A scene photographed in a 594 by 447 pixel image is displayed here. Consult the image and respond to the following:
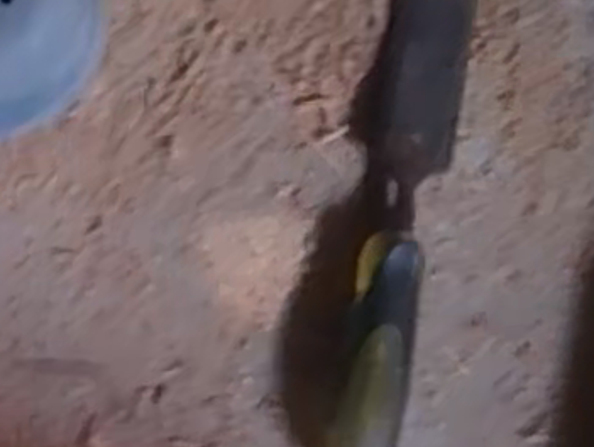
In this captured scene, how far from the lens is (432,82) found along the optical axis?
1.821 feet

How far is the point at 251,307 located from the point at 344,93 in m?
0.11

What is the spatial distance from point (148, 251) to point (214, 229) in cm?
3.2

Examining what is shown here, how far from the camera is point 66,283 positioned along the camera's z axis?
557 mm

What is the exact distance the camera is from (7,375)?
545mm

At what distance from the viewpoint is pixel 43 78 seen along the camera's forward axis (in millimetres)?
531

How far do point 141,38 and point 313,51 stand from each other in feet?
0.27

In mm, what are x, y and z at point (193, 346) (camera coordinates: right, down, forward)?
(-47, 56, 547)

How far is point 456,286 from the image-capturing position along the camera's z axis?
21.61 inches

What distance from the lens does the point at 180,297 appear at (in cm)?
55.3

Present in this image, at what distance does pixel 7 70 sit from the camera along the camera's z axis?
523mm

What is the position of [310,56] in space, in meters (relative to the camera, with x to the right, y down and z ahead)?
(0.007, -0.079, 0.574)

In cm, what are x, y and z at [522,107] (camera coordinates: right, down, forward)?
(10.7, -5.5, 57.0)

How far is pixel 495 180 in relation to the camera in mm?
561

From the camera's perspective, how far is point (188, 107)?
572 mm
